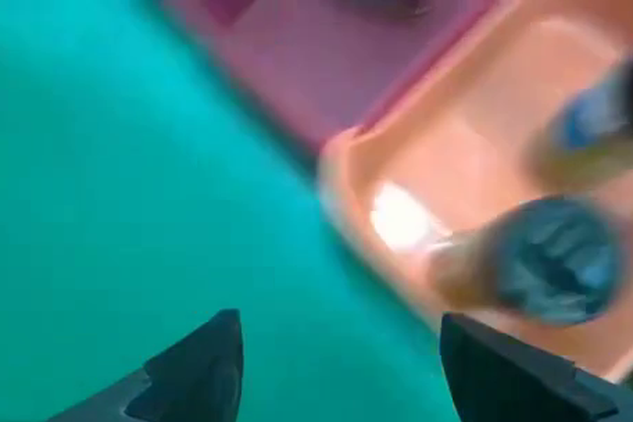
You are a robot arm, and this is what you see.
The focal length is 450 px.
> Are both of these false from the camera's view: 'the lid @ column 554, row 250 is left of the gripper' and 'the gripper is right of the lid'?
yes
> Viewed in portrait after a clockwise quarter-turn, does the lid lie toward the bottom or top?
bottom
